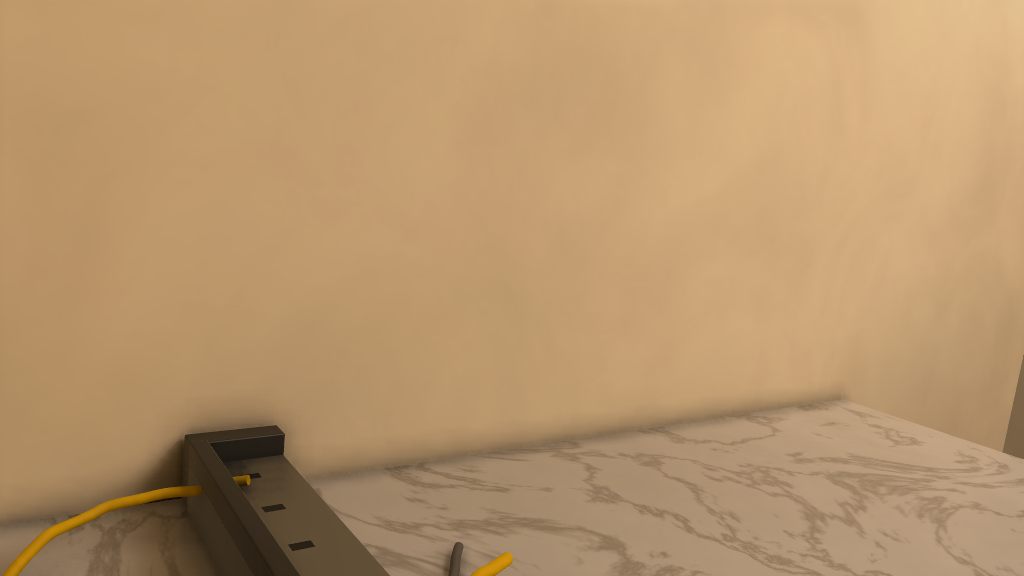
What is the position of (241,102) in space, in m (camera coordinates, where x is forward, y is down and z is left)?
(0.785, -0.193, 0.281)

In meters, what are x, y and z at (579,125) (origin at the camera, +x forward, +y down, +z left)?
(1.041, -0.224, -0.093)

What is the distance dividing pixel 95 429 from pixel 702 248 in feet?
2.928

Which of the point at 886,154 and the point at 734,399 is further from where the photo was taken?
the point at 886,154

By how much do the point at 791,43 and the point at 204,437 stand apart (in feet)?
3.536

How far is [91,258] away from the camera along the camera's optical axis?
28.87 inches

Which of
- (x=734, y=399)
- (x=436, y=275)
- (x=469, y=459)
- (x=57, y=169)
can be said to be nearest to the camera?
(x=57, y=169)

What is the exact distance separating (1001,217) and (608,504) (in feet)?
4.753

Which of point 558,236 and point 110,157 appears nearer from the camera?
point 110,157

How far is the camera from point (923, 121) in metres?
1.538

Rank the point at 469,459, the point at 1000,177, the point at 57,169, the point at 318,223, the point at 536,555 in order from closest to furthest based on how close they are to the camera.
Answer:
the point at 57,169
the point at 536,555
the point at 318,223
the point at 469,459
the point at 1000,177

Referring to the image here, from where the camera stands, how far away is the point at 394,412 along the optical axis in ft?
3.146

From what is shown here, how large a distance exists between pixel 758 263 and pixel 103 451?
1.032m

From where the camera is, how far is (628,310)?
1.161 metres

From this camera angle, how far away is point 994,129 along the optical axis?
1714 millimetres

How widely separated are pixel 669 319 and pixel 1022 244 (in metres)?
1.258

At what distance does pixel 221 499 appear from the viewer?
0.684 m

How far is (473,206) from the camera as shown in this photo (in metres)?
0.968

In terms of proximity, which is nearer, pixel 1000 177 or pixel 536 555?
pixel 536 555

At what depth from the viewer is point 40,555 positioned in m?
0.688

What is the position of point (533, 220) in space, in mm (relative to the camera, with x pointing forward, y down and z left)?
(1027, -92, -29)

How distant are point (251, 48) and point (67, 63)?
16.9 centimetres

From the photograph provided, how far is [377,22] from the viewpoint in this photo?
2.793 feet
